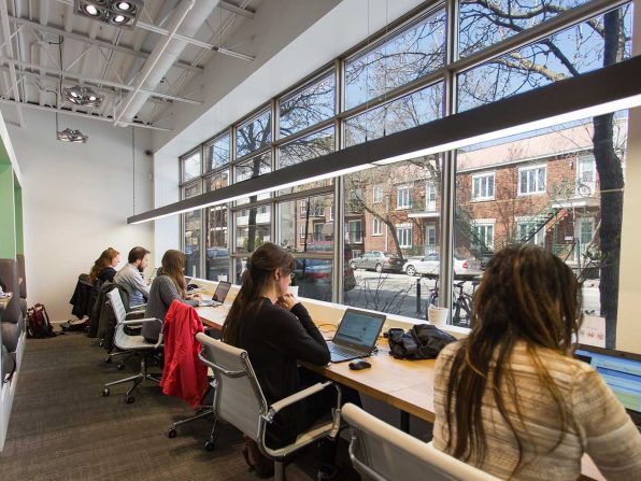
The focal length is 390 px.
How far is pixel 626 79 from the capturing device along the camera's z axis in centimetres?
114

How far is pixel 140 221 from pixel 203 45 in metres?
3.57

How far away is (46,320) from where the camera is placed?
19.6 feet

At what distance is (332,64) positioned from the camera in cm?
386

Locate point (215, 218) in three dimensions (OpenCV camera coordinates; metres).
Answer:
(-1.75, -0.36, 6.64)

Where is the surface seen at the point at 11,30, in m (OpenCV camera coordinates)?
(-3.38, -2.30, 4.39)

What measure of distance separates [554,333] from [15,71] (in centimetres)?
612

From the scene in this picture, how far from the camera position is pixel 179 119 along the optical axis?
6307mm

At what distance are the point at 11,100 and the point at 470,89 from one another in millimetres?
6205

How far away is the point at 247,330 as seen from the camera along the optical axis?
1.85 meters

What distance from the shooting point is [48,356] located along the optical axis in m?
4.76

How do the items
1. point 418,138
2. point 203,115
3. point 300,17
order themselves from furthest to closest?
point 203,115, point 300,17, point 418,138

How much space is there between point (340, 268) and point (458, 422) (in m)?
2.82

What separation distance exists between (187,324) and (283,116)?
294 centimetres

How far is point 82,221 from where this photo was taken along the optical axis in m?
6.93

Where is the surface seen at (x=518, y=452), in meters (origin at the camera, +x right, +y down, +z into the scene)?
(0.42, 0.45, 0.82)

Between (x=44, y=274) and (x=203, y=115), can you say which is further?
(x=44, y=274)

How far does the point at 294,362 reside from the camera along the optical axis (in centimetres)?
186

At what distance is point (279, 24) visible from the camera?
3.58 metres

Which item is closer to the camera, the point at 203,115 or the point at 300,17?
the point at 300,17

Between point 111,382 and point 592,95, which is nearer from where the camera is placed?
point 592,95

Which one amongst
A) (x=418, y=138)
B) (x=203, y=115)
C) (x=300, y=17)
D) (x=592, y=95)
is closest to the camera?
(x=592, y=95)

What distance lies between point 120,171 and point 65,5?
3.59 meters
